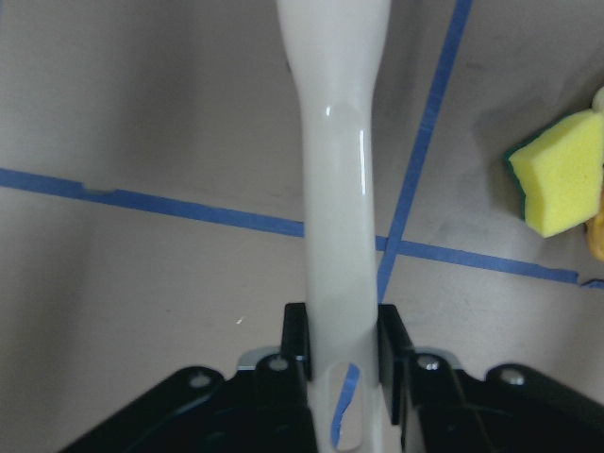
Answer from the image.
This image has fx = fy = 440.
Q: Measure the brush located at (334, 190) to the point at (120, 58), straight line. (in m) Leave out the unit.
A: 0.168
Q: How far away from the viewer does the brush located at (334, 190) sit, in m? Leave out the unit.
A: 0.125
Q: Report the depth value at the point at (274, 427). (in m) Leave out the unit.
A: 0.083
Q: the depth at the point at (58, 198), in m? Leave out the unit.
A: 0.243
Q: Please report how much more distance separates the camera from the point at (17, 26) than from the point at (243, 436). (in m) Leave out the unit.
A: 0.137
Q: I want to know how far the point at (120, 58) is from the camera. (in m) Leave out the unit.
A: 0.230
